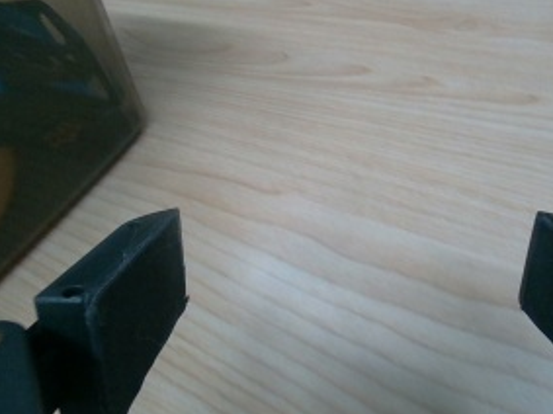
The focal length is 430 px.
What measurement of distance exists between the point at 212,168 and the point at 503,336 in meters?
0.137

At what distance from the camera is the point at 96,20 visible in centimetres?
18.7

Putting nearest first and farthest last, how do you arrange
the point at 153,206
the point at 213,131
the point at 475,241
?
1. the point at 475,241
2. the point at 153,206
3. the point at 213,131

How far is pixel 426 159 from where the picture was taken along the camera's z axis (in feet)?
0.585

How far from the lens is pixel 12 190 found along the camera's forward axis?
175 mm

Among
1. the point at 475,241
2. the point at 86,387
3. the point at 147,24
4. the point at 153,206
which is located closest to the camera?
the point at 86,387

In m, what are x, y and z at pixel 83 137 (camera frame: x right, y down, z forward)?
(-0.085, -0.031, 0.195)

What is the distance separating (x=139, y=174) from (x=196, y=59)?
0.320ft

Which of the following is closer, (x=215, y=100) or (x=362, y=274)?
(x=362, y=274)

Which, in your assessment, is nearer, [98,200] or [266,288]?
[266,288]

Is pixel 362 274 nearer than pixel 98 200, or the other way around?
pixel 362 274

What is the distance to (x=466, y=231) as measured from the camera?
152 millimetres

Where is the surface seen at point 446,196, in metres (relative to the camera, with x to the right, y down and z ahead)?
(0.068, -0.004, 0.164)

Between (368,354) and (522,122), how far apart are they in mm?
128

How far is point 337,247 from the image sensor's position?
15.9cm

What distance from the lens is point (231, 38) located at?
0.275 meters

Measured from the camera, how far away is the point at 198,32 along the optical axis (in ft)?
0.946

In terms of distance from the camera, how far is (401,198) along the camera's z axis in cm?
16.8

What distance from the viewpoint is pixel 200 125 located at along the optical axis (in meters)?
0.222

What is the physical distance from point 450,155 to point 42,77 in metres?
0.168

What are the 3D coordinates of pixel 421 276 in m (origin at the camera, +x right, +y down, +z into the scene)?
(0.051, 0.024, 0.145)

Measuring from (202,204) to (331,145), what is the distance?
64mm
